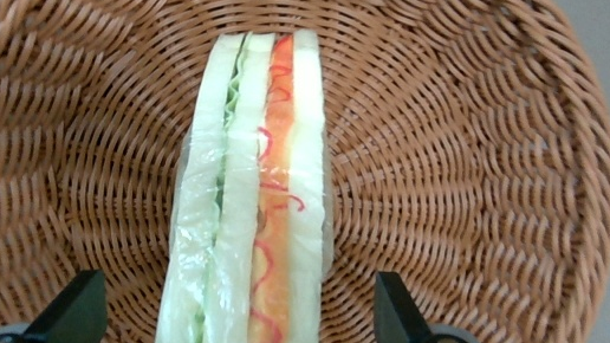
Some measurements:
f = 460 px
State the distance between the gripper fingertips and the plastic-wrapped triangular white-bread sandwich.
1.1 inches
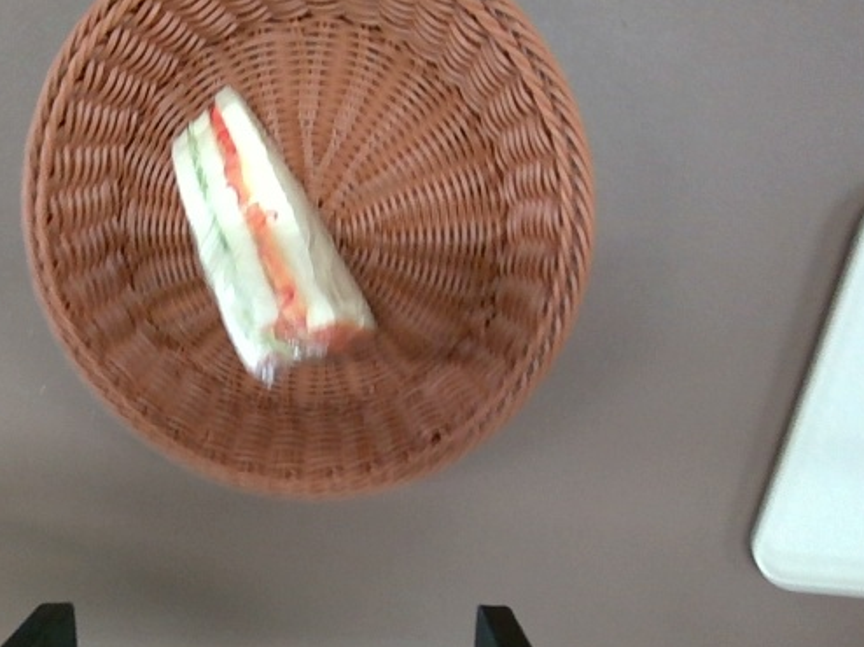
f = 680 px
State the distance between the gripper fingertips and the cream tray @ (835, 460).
16.4 inches
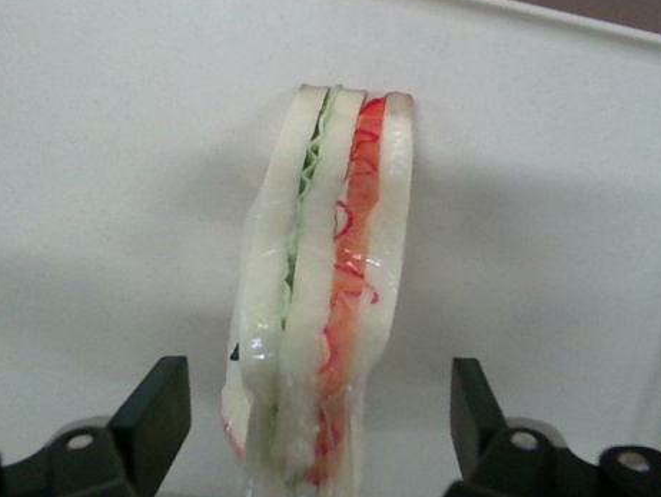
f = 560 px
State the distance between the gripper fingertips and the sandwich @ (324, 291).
1.1 inches
